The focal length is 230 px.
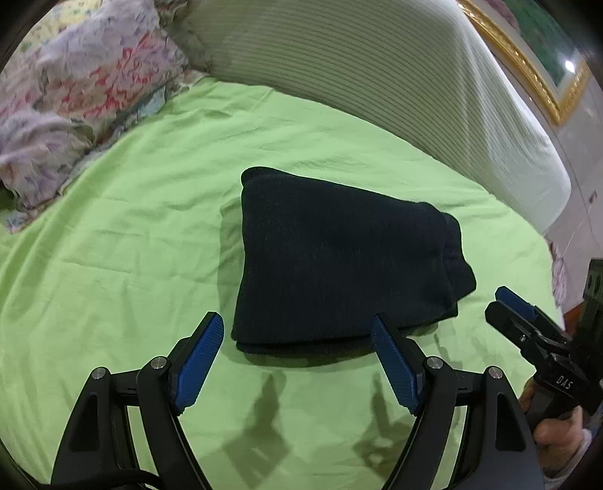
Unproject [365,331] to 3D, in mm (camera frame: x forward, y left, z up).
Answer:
(172, -54, -63)

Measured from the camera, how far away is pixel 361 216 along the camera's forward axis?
0.20m

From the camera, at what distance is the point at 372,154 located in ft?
1.18

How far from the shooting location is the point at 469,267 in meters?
0.22

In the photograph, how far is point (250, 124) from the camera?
0.32 metres

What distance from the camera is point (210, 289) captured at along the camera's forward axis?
21.0 centimetres

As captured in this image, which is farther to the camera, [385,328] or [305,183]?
[305,183]

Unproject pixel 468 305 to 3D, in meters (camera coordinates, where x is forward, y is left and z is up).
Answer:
(0.275, -0.257, -0.081)

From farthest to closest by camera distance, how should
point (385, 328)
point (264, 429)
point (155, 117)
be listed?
point (155, 117)
point (264, 429)
point (385, 328)

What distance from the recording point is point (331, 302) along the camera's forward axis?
17.4 cm

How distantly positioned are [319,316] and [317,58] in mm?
401

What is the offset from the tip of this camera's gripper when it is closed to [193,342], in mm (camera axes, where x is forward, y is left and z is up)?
(-47, 42, -2)

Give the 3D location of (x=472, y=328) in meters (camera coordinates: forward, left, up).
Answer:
(0.258, -0.256, -0.113)

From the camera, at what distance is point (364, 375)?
0.669 ft

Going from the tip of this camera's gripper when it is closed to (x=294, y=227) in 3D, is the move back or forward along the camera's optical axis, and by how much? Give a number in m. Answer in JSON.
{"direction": "forward", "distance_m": 0.054}

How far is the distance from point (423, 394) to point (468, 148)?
0.58m

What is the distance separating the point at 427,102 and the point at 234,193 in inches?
15.99

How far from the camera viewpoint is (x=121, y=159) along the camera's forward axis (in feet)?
0.74

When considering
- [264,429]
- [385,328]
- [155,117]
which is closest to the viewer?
[385,328]

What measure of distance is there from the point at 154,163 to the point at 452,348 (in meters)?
0.46

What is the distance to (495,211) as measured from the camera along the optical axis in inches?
17.98

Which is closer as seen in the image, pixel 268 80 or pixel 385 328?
pixel 385 328

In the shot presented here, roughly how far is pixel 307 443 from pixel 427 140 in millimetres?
561

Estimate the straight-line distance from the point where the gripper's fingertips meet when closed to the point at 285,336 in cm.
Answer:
4.0

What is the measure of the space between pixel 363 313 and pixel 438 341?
15.2 centimetres

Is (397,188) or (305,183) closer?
(305,183)

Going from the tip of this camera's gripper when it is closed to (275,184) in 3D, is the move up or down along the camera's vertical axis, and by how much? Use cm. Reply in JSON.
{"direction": "up", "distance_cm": 9.4}
